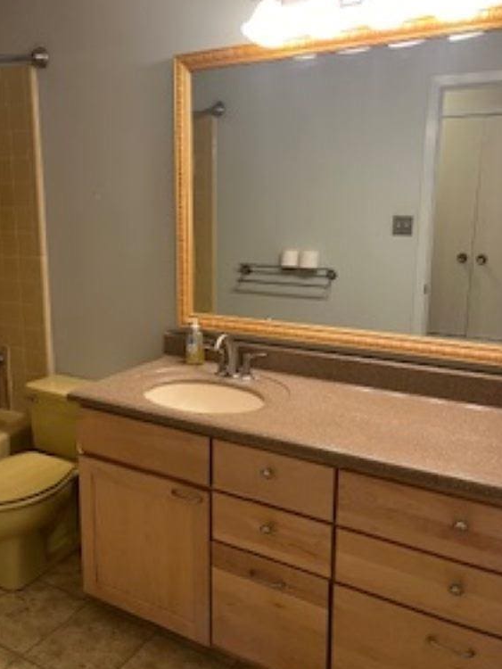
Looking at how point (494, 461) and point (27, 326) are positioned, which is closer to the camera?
point (494, 461)

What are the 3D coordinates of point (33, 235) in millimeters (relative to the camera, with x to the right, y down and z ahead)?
(-916, -419, 2279)

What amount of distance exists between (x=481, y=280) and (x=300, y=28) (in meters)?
0.92

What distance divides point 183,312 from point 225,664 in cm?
113

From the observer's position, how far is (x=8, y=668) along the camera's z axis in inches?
64.3

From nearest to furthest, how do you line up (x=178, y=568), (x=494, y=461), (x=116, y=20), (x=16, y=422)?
(x=494, y=461) → (x=178, y=568) → (x=116, y=20) → (x=16, y=422)

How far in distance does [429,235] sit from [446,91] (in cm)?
40

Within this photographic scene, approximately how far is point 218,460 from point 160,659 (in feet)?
2.37

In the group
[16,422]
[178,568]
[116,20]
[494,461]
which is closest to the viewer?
[494,461]

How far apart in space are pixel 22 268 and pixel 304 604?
1752 mm

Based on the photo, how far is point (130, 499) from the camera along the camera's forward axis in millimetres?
1606

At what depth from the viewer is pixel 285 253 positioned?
71.7 inches

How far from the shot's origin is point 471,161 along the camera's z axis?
1.52m

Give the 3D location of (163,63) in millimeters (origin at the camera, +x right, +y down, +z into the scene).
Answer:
(-302, -937, 1862)

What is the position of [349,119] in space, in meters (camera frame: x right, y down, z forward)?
(0.30, -0.65, 1.64)

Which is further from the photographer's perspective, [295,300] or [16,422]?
[16,422]

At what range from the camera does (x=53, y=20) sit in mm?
2051

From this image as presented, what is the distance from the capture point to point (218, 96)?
181cm

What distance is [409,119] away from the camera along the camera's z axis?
1.57 metres

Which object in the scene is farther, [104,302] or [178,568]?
[104,302]

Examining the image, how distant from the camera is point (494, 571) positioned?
116 centimetres

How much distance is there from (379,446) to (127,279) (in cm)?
124

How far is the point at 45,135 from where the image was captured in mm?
2180
